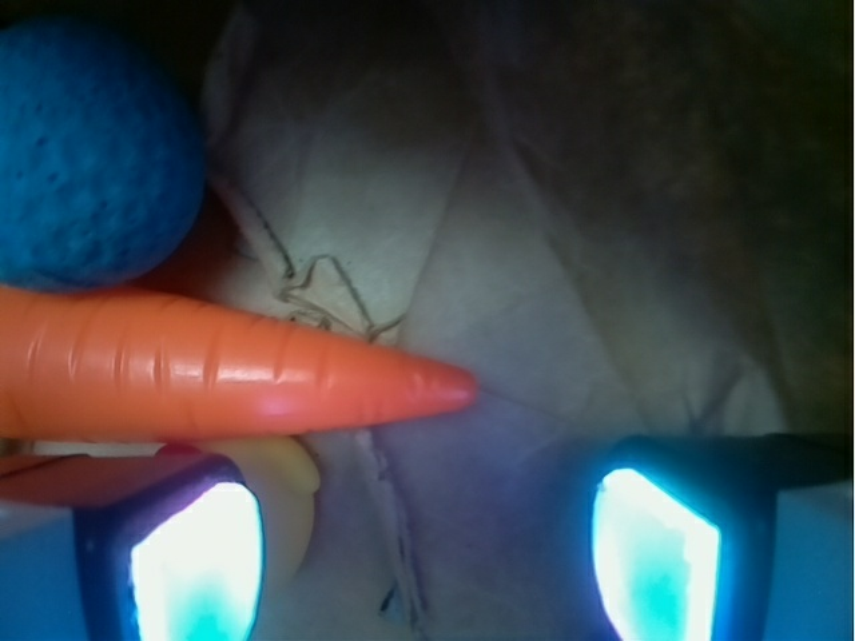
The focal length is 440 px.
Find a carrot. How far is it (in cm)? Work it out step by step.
Pixel: (126, 363)
Endpoints: (237, 311), (237, 436)
Size in the image = 436 − 311 = 125 px
Real size ≈ 1.9 cm
Distance = focal length × real size ÷ size in the image = 440 × 1.9 ÷ 125 = 6.7 cm
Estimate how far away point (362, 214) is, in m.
0.08
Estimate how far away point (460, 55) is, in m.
0.08
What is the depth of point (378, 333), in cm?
8.4
